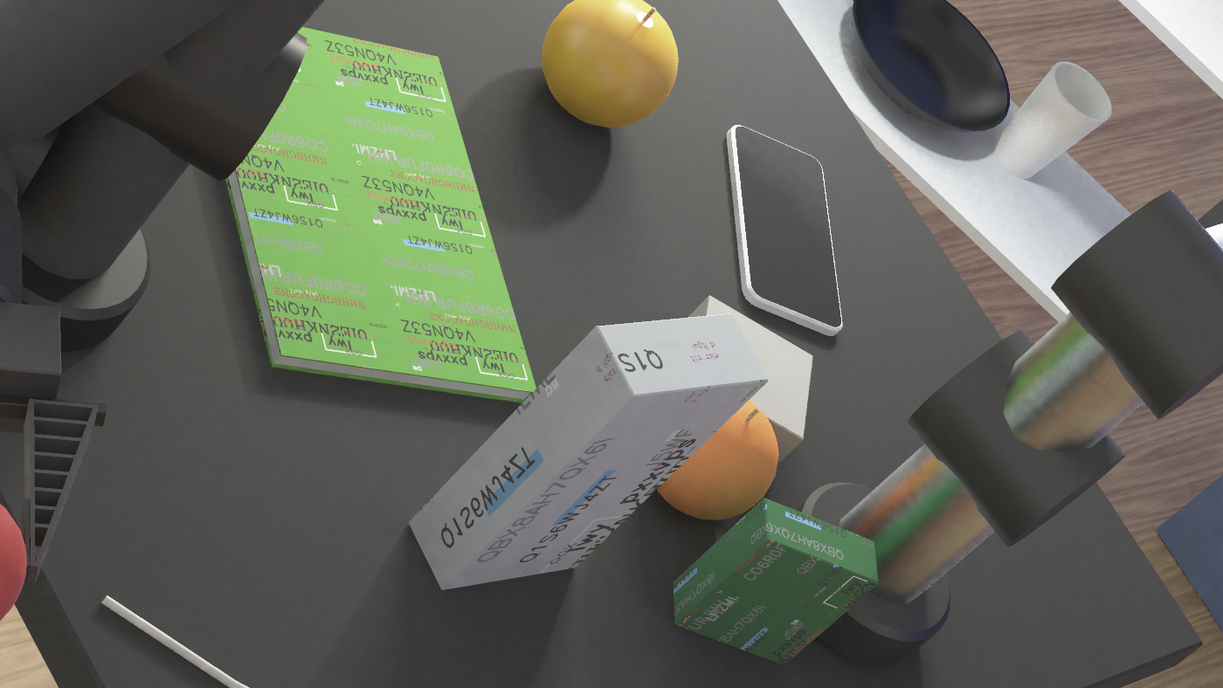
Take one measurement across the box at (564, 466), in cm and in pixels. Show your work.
Real size ≈ 20.1 cm
Edges: (441, 587), (722, 314)
Size in pixels = √((722 − 441)² + (587 − 314)²) = 392 px
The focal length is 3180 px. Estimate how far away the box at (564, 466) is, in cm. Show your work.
Distance = focal length × real size ÷ size in pixels = 3180 × 20.1 ÷ 392 = 163.1 cm
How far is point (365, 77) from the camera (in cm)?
180.4
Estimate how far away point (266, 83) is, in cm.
145.2
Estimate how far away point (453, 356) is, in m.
1.707
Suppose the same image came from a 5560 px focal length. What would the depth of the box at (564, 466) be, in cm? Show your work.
Distance = focal length × real size ÷ size in pixels = 5560 × 20.1 ÷ 392 = 285.1 cm
